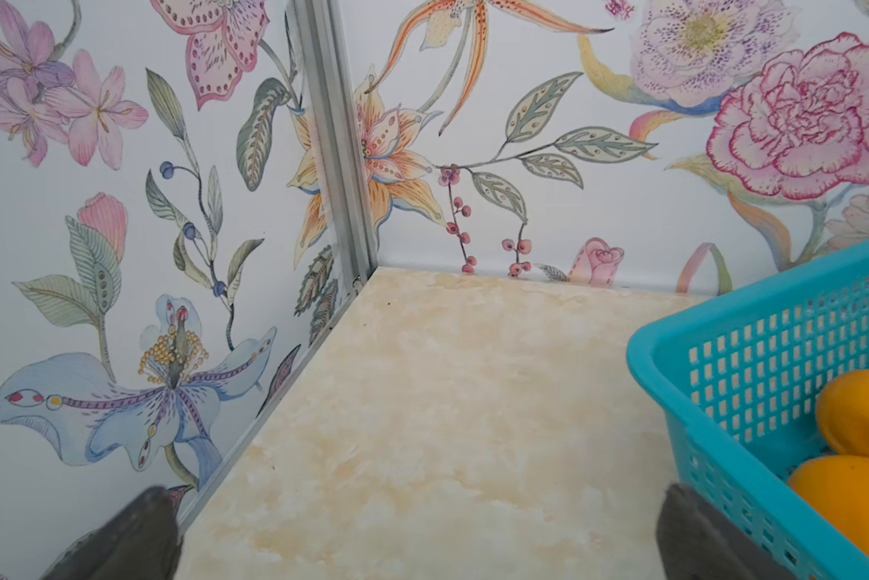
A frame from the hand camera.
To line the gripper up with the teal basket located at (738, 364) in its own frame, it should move 19.4 cm right and 11.4 cm down.
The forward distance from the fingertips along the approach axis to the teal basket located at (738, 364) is 17.4 cm.
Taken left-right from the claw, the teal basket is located 19.4 cm right.
